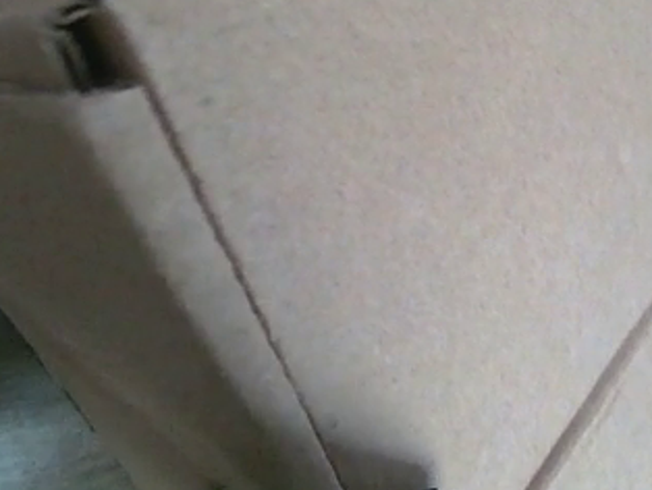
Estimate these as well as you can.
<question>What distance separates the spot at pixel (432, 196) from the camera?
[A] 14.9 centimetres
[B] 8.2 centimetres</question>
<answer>[B] 8.2 centimetres</answer>
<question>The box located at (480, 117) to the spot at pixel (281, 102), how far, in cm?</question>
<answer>2.8 centimetres</answer>
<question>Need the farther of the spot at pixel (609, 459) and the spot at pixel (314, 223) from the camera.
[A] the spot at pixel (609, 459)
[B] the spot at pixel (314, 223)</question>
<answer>[A] the spot at pixel (609, 459)</answer>
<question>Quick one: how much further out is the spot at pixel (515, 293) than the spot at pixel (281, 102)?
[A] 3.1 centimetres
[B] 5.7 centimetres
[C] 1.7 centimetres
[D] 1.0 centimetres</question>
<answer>[A] 3.1 centimetres</answer>
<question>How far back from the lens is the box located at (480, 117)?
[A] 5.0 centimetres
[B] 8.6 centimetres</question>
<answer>[B] 8.6 centimetres</answer>
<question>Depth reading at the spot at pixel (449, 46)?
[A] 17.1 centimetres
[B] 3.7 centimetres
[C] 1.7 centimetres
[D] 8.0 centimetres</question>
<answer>[D] 8.0 centimetres</answer>
